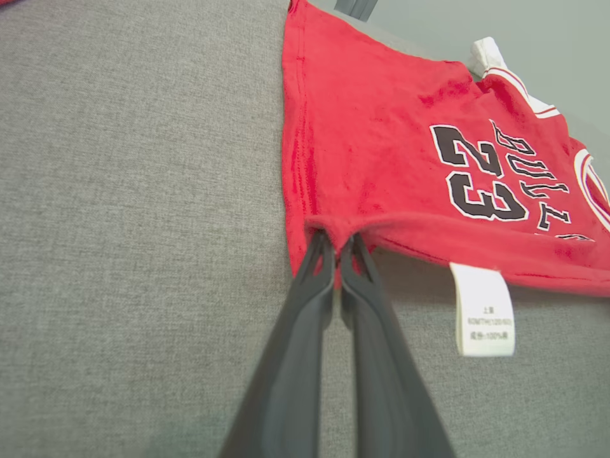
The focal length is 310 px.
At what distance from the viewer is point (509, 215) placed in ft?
0.83

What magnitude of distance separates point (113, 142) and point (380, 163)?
0.551 feet

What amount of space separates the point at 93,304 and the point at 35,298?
0.85 inches

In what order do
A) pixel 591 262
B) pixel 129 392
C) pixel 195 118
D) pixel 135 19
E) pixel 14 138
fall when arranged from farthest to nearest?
pixel 591 262 > pixel 135 19 > pixel 195 118 > pixel 14 138 > pixel 129 392

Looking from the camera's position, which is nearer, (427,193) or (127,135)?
(127,135)

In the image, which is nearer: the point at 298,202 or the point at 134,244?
the point at 134,244

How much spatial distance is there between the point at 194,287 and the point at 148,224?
38 millimetres

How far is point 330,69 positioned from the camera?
0.26 metres

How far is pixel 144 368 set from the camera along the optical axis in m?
0.14

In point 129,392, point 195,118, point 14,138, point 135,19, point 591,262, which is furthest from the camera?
point 591,262

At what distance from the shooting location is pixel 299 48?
0.25 m

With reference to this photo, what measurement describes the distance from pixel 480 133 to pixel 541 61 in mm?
640

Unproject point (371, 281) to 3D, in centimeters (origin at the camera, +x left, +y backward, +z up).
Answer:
(-1.8, -8.3, -1.4)

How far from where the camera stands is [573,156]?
0.36 metres

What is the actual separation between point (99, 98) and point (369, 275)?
0.600ft

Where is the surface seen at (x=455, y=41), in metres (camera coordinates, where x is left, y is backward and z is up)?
(-0.339, -0.654, 0.422)

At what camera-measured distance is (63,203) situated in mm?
149

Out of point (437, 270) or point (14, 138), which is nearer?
point (14, 138)

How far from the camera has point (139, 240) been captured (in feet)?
0.50

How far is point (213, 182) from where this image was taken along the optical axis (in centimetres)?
17.7

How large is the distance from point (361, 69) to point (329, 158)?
122 millimetres

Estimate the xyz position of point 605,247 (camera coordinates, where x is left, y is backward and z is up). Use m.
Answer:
(-0.309, -0.290, -0.019)

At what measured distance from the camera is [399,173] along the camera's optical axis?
9.01 inches
